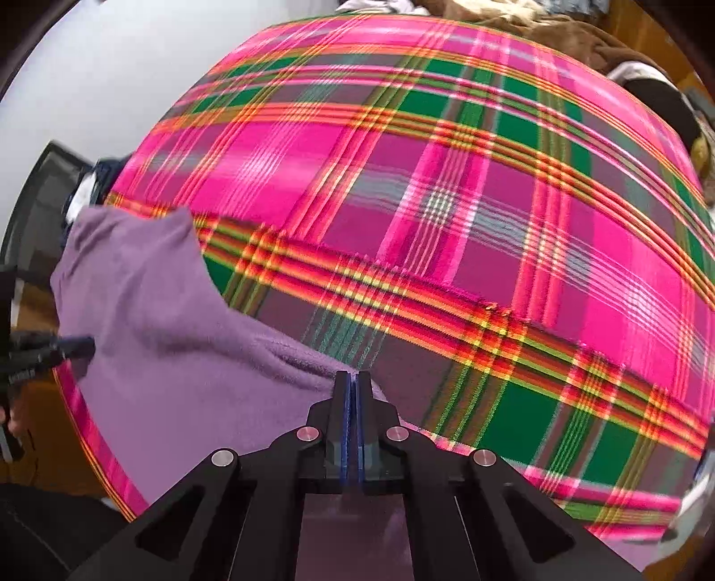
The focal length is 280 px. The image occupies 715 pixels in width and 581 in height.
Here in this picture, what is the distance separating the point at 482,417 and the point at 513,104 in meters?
0.21

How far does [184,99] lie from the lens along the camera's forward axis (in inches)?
9.24

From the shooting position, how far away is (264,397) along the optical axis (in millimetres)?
117

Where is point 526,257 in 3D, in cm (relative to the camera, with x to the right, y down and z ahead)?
(8.3, -2.4, 11.4)

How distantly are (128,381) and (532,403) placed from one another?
0.749ft

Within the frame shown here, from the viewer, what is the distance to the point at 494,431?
0.10 m

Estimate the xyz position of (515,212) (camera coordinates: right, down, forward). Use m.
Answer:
(0.083, -0.049, 0.120)

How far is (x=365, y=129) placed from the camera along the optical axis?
0.491 ft

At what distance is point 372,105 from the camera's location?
0.15 m

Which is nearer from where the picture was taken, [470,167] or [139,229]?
[470,167]

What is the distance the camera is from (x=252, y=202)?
0.15m

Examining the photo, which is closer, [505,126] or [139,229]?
[505,126]

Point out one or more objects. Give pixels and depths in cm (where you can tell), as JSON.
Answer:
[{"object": "plaid blanket", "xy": [447, 201], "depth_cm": 12.8}, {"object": "purple garment", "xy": [170, 358], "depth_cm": 13.0}, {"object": "dark chair", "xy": [40, 201]}]

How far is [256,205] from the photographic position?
15.2 cm

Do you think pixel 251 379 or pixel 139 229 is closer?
pixel 251 379

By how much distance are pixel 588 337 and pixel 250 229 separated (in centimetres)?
19.3

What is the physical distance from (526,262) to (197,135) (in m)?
0.29

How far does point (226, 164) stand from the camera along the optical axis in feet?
0.56
